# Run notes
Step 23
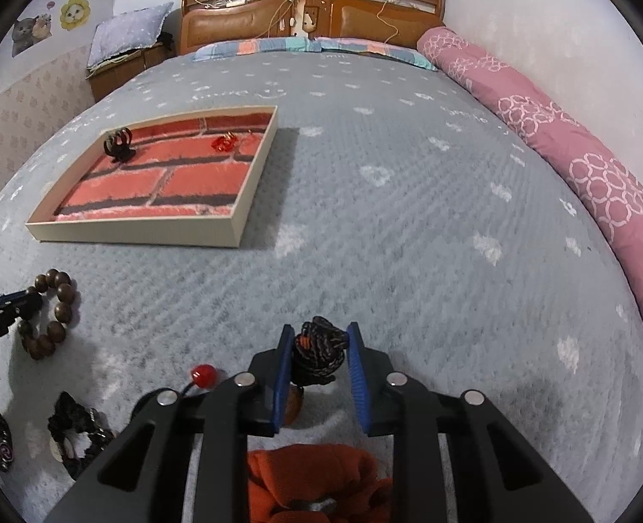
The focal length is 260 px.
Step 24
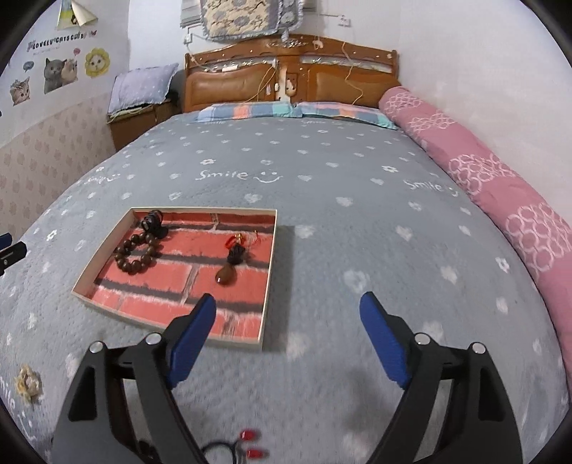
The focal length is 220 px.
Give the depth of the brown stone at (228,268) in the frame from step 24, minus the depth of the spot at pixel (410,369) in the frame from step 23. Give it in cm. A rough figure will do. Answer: 17 cm.
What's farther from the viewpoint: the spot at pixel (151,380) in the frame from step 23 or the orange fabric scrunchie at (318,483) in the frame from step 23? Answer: The spot at pixel (151,380) in the frame from step 23.
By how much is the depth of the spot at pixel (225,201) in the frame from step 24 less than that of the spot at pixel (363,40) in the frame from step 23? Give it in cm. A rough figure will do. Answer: 60 cm.
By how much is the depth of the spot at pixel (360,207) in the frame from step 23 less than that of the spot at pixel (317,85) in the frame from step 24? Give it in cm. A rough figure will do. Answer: 115 cm.
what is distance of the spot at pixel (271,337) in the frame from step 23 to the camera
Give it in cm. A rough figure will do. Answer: 16 cm.
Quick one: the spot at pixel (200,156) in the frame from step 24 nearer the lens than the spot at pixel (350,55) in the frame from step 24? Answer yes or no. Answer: Yes.
